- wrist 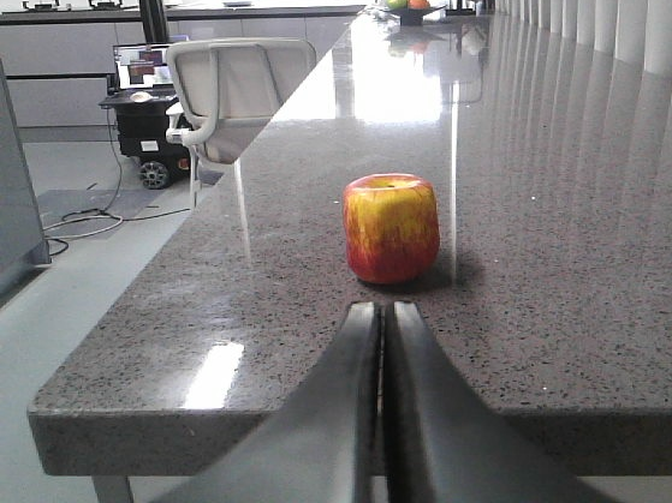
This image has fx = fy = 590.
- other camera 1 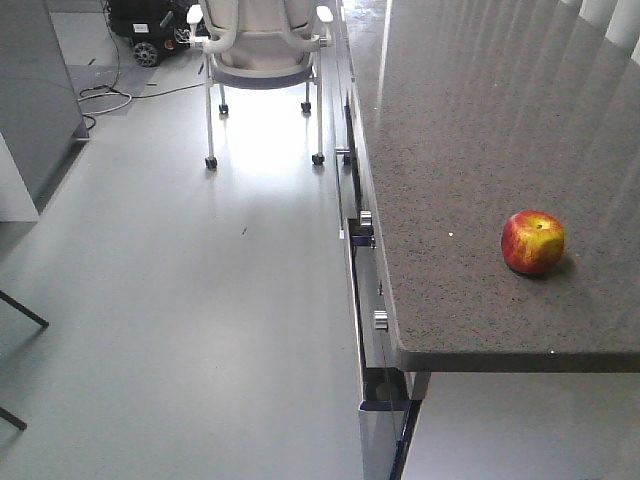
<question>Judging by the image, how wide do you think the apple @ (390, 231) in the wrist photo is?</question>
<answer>6.1 cm</answer>
